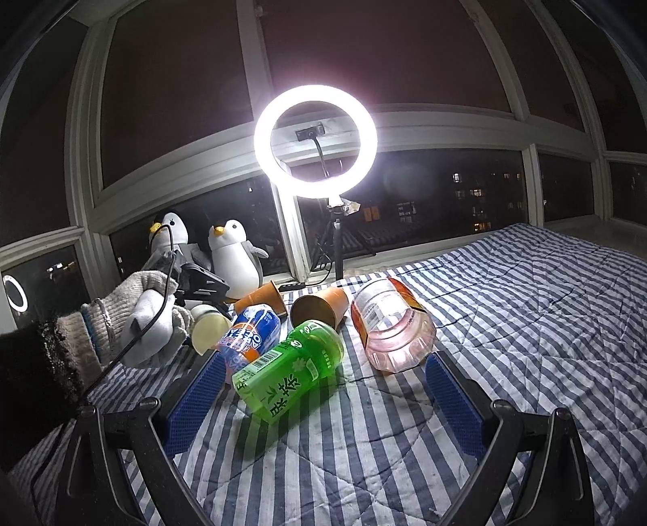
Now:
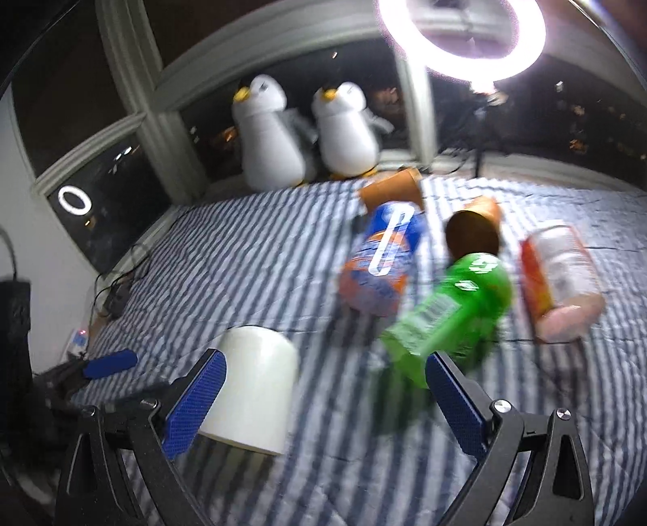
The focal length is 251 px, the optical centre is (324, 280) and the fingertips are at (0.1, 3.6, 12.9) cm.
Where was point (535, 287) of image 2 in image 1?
[360, 332]
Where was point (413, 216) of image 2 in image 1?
[268, 311]
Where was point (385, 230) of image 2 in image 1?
[244, 321]
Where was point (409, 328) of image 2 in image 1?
[244, 371]
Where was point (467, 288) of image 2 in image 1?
[294, 344]
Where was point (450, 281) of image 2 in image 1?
[283, 343]
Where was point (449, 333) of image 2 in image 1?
[272, 371]
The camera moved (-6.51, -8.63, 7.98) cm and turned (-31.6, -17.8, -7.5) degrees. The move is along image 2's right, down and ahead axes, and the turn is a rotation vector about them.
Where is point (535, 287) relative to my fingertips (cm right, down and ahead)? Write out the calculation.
Same point in image 1: (360, 332)
Lens distortion: noticeable, but triangulation still works here
With the camera's turn undone = (360, 332) rotated by (31.6, 17.8, 7.5) degrees = (453, 197)
Shift in y = 197 - 287 = -90 px
Pixels from centre = 197 - 280 = -83 px
Depth = (focal length * move down - pixels from centre * move ahead) / shift = (251 * (-8.63) - (-83) * 7.98) / (-90) = (-2166.13 - (-662.34)) / (-90) = -1503.79 / (-90) = 16.7 cm
Right of the camera ~ 19.3 cm
Down from the camera ~ 0.7 cm
Offset = (right, down, depth) - fingertips = (19.3, 0.7, 16.7) - (0.1, 3.6, 12.9) = (19.2, -2.9, 3.8) cm
Between the fingers? no
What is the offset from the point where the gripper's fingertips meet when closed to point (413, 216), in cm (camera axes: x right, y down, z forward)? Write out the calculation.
Same point in image 1: (268, 311)
Lens distortion: too large to triangulate
Depth ~ 25.8 cm
Right of the camera ~ 9.8 cm
Down from the camera ~ -7.0 cm
Offset = (right, down, depth) - fingertips = (9.8, -7.0, 25.8) - (0.1, 3.6, 12.9) = (9.7, -10.6, 12.9) cm
Between the fingers? no
